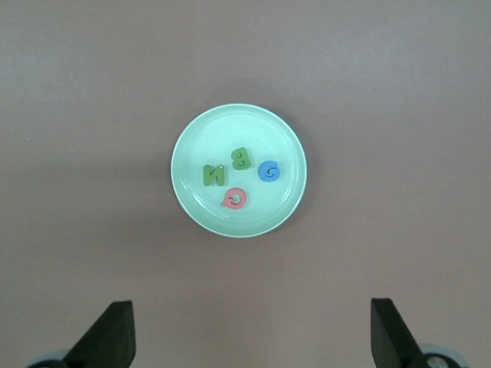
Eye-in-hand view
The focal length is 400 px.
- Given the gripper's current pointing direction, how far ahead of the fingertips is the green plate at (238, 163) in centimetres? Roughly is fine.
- To be level with the green plate, the gripper must still advance 44 cm.
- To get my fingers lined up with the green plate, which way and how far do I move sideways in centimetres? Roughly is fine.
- The left/right displacement of the green plate relative to the tool tip is 5 cm left.
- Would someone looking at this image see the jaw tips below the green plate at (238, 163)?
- Yes.
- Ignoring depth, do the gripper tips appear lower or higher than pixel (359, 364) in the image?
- In the image, the gripper tips appear higher than pixel (359, 364).
